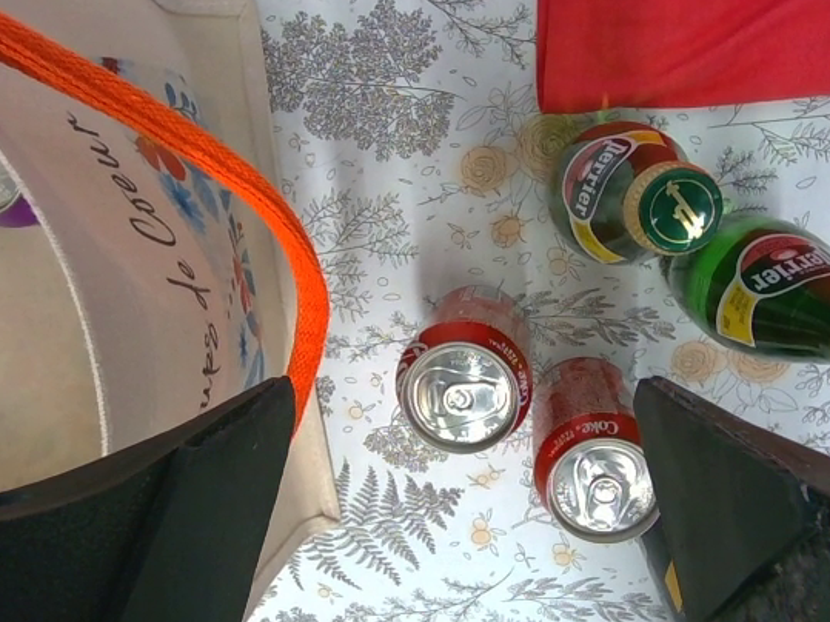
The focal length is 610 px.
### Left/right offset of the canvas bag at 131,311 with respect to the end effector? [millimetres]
left: 100 mm

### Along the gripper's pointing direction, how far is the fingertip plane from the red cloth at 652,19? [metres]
~0.249 m

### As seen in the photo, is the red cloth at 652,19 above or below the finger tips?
above

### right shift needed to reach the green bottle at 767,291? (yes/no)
yes

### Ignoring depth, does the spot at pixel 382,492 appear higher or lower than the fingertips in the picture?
lower

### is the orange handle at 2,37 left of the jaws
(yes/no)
yes

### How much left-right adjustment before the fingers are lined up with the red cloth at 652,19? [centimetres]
right: 10.0 cm

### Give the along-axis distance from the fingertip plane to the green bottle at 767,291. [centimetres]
~7.9 cm

